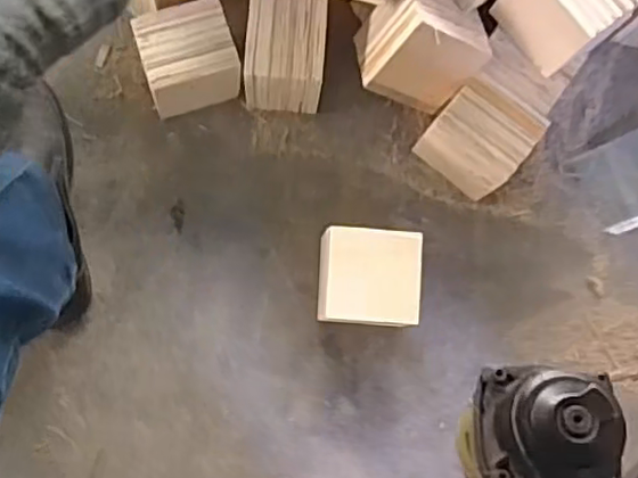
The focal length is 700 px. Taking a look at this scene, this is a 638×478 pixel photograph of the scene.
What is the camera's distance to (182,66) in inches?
28.59

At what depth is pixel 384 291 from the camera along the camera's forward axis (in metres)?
0.705

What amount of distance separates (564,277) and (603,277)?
41mm

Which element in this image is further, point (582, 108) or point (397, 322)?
point (582, 108)

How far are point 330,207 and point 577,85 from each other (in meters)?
0.326

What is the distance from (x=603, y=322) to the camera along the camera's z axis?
31.59 inches

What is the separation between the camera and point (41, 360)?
0.733 metres

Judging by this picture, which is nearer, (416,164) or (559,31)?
(559,31)

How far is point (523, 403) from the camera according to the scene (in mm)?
469

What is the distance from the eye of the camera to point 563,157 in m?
0.839

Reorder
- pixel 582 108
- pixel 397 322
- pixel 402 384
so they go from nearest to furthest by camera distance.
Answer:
pixel 397 322 < pixel 402 384 < pixel 582 108

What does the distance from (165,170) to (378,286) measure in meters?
0.279

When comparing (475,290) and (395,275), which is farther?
(475,290)

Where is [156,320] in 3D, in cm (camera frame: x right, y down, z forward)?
(-17.9, 9.0, 76.3)

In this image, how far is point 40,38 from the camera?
0.740 ft

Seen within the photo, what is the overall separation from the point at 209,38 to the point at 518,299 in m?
0.440

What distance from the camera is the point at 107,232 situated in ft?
2.546

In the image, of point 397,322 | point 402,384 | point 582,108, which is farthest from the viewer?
point 582,108

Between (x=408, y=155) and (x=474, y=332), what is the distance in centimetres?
21.3

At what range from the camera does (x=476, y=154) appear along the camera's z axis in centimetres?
73.2

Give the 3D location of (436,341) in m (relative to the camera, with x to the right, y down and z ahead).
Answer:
(0.129, 0.114, 0.786)

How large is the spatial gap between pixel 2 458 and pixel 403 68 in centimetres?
57.5

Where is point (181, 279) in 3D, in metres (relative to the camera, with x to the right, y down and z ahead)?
(-0.153, 0.045, 0.772)
